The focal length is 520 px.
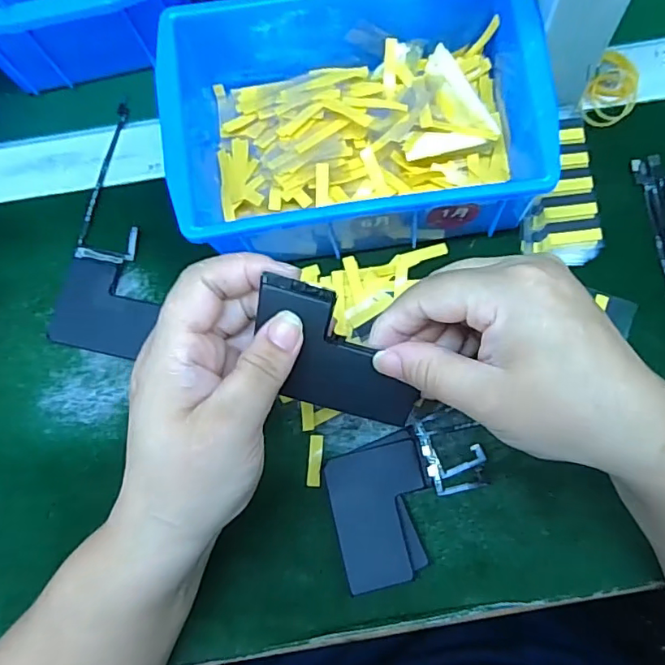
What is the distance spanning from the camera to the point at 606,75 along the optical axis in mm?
341

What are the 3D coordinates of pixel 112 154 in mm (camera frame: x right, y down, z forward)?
(-139, -111, 376)

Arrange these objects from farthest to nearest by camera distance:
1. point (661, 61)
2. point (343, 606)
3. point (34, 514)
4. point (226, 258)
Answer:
point (661, 61) → point (34, 514) → point (343, 606) → point (226, 258)

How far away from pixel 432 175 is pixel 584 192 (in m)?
0.094

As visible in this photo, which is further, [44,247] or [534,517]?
[44,247]

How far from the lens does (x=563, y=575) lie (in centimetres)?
26.6

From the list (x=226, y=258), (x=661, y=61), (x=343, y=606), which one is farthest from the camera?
(x=661, y=61)

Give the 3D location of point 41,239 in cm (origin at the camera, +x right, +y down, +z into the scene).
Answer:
(-18.0, -5.4, 36.4)

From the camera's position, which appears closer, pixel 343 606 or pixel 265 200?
pixel 343 606

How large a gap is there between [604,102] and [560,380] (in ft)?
0.847

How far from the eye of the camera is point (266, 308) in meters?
0.224

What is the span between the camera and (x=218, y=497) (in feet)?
0.647

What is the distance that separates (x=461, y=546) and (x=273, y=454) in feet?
0.400

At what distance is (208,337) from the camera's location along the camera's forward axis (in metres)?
0.214

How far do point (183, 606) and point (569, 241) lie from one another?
287 millimetres

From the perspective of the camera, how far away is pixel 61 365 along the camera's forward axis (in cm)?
33.8

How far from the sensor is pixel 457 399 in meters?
0.191

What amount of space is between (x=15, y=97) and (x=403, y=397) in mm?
359

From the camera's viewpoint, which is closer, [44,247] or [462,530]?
[462,530]

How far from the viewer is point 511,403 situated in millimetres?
178

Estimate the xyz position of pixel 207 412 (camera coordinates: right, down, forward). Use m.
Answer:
(-0.045, 0.031, 0.197)

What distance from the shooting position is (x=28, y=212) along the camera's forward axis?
36.4cm

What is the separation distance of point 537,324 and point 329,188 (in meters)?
0.183
